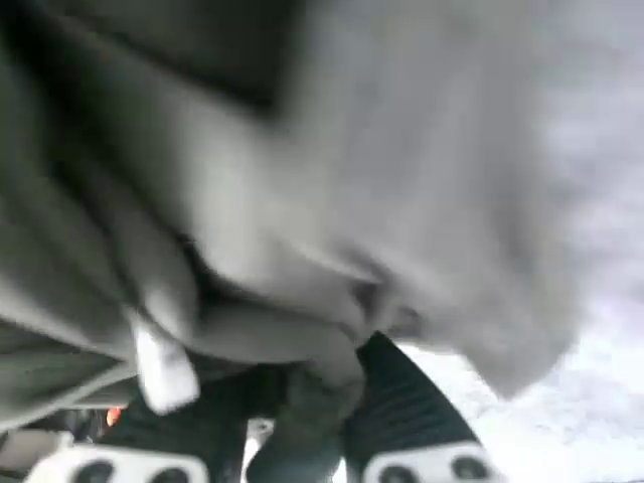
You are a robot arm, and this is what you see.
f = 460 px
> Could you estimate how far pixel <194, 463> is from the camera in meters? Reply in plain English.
Roughly 0.075 m.
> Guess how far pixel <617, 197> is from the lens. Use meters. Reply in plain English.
I'd estimate 0.079 m.
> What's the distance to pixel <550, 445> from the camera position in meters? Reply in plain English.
It's 0.209 m away.
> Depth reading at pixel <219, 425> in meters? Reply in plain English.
0.086 m, roughly.
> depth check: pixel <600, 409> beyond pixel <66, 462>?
yes
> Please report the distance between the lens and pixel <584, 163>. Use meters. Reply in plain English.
Roughly 0.073 m from the viewpoint.
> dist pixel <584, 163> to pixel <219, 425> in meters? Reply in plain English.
~0.078 m
